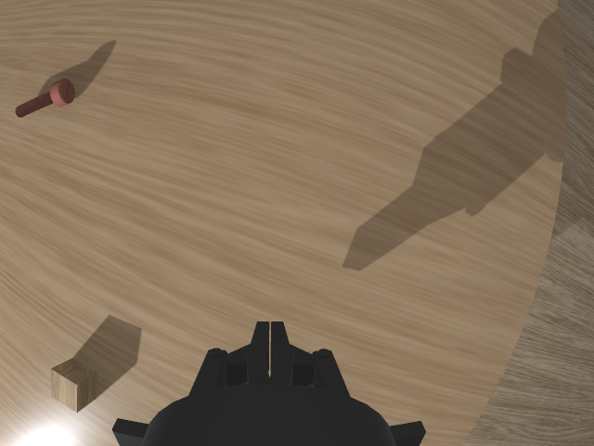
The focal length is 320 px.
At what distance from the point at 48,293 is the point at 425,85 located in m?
0.280

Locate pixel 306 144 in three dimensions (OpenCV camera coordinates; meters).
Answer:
(0.006, -0.042, 0.165)

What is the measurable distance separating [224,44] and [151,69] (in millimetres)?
49

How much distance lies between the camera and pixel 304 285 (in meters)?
0.163

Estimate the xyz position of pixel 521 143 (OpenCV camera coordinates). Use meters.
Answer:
(0.143, -0.049, 0.161)

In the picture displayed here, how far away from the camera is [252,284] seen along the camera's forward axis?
163 millimetres

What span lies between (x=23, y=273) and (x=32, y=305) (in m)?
0.025

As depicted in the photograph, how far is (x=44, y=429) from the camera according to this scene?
164 mm

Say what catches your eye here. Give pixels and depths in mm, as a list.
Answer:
- bolt [57,96]: 154 mm
- block [73,384]: 141 mm

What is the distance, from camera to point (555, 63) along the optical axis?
0.530ft

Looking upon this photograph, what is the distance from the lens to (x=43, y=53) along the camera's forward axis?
17.3cm

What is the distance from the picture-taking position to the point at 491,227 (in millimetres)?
160

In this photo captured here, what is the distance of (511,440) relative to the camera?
916 mm

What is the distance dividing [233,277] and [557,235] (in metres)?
1.308

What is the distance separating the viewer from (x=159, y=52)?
6.66 inches
